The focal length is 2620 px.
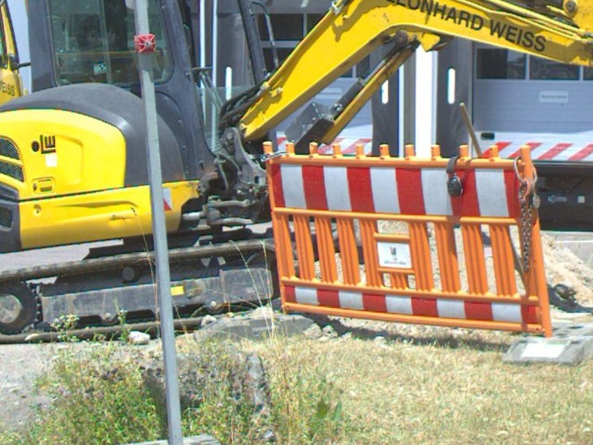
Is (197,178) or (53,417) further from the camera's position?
(197,178)

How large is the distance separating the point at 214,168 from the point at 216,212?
0.38 meters

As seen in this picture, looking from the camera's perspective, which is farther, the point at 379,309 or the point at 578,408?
the point at 379,309

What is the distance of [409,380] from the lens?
13.2 metres

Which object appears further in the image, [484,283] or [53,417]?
[484,283]

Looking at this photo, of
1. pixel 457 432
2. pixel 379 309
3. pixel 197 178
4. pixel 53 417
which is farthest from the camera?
pixel 197 178

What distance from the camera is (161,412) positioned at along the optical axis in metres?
10.3

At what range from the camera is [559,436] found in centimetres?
1106

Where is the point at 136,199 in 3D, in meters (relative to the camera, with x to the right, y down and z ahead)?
(-0.98, -0.14, 16.03)

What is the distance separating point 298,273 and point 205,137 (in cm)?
119

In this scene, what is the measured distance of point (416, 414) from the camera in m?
12.1

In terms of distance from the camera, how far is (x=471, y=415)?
465 inches

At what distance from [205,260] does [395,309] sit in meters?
1.98

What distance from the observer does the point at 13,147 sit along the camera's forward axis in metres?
16.9

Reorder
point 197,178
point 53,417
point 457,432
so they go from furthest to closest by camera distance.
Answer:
point 197,178, point 53,417, point 457,432

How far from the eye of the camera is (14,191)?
16.4 meters

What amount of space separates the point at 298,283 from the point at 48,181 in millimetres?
1792

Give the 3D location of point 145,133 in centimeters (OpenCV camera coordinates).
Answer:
(-93, -54, 1608)

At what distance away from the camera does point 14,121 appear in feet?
54.3

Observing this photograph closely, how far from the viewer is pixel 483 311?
14.2 m

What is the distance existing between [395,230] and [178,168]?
1.99 m

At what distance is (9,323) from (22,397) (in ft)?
9.30

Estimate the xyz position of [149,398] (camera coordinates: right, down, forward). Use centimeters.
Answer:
(-57, 67, 1008)
